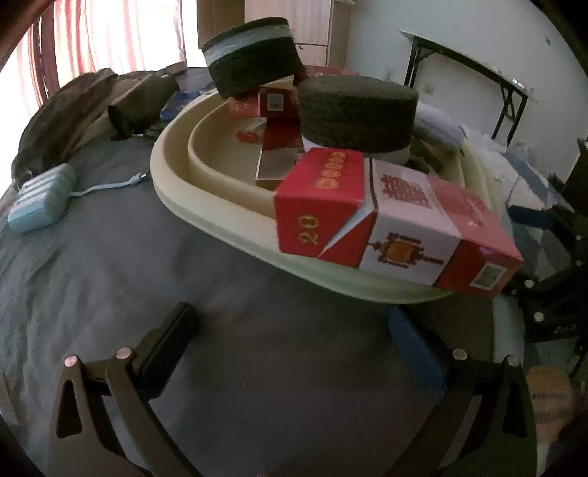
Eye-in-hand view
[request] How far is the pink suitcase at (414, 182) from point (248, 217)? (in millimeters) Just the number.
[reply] No pink suitcase in view.
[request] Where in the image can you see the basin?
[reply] (220, 205)
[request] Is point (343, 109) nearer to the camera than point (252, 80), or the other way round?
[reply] point (343, 109)
